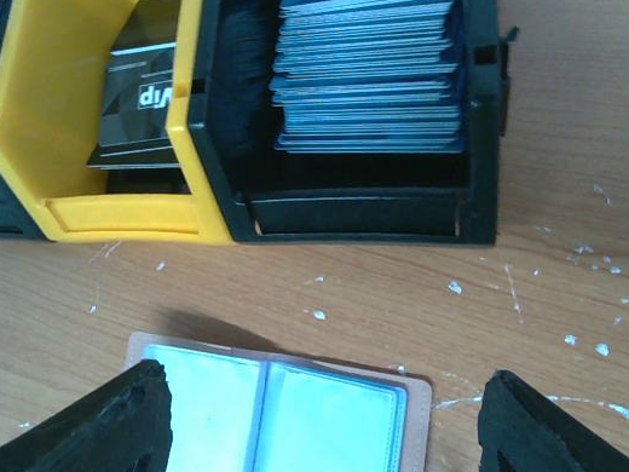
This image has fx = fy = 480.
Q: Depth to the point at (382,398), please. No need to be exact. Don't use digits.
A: Eight inches.
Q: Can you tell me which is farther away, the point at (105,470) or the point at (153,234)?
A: The point at (153,234).
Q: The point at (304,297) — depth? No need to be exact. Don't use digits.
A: Ten inches.
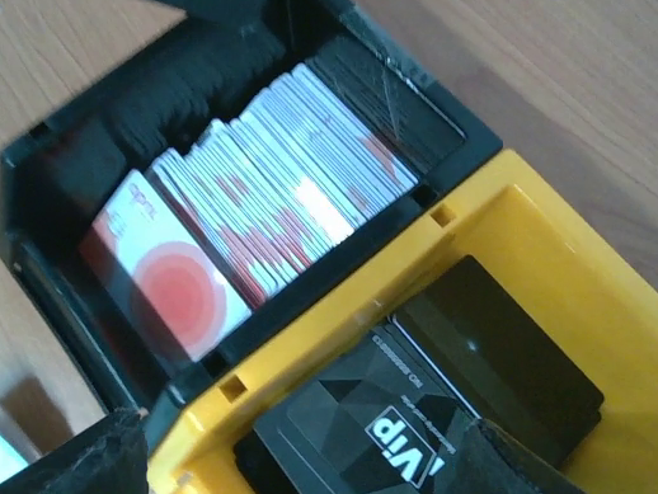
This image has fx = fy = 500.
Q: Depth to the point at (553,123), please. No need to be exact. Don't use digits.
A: Ten inches.
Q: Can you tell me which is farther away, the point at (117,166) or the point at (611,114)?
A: The point at (611,114).
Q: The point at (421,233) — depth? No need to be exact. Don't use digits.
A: Seven inches.
